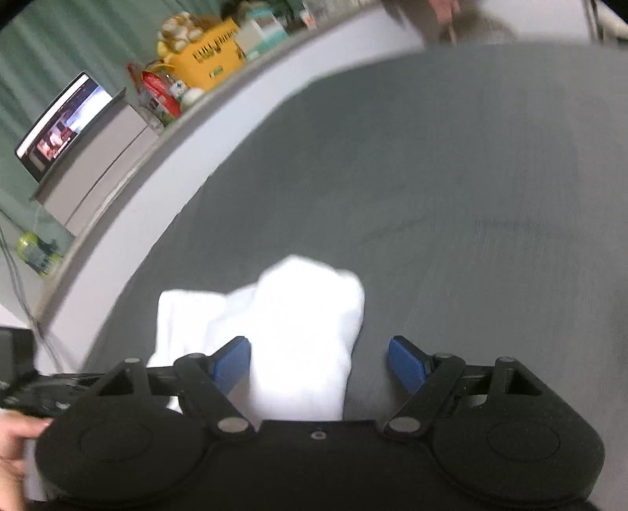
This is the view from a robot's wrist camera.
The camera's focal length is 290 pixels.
1. Estimate the distance between the camera and the surface at (493, 86). Give it in centimeters. No need to be exact. Answer in a sentence.
It's 27 cm away.
2. Which is closer to where the photo was taken from, the surface at (151, 54) or the surface at (392, 30)? Answer in a sentence.
The surface at (151, 54) is closer to the camera.
3. What distance separates the surface at (199, 212) from the surface at (506, 374)? Give it in centimeters. No need to be exact. Answer in a sentence.
It's about 53 cm.
4. How far are the surface at (151, 54) and the surface at (392, 30) from each other? Give it in centimeters. No need to be exact. Answer in a sentence.
They're about 113 cm apart.
